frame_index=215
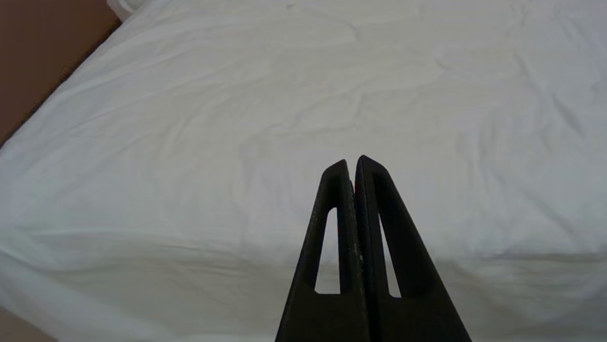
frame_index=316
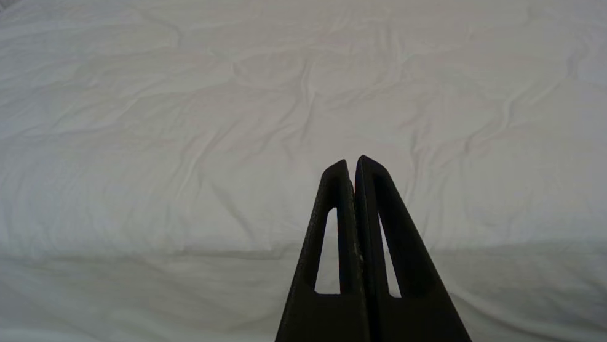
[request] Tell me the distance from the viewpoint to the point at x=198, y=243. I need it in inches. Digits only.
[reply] 18.2
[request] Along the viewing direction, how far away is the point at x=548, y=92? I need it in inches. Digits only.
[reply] 24.5
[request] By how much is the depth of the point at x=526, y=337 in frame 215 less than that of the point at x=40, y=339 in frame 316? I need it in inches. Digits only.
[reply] 3.4
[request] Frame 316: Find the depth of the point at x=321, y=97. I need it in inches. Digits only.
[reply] 25.1
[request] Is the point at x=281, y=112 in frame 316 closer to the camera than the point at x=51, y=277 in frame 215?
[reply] No
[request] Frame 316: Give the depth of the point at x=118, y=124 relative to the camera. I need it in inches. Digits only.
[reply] 23.8
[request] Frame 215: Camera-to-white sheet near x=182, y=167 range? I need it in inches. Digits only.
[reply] 20.2
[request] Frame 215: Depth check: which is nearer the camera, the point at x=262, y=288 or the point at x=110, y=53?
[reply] point at x=262, y=288
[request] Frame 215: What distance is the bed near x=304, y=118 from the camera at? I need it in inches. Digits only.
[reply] 22.9
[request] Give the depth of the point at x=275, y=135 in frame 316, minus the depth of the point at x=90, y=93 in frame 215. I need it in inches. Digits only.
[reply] -3.7
